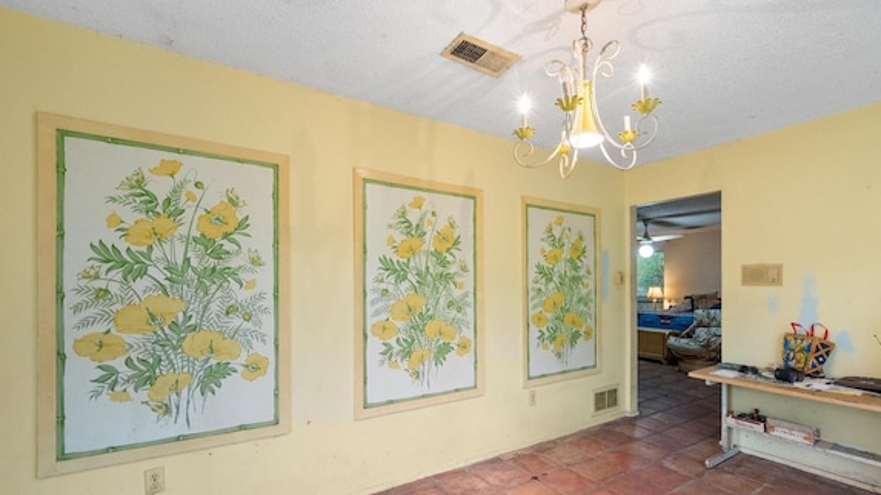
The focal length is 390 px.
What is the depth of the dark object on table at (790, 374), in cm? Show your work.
Endpoints: (773, 371), (804, 378)
Physical size ≈ 21.2 cm
Size in the image = sqrt((804 - 773)^2 + (378 - 371)^2) = 32 px
Distance = focal length * physical size / size in the image = 390 * 21.2 / 32 = 258.4 cm
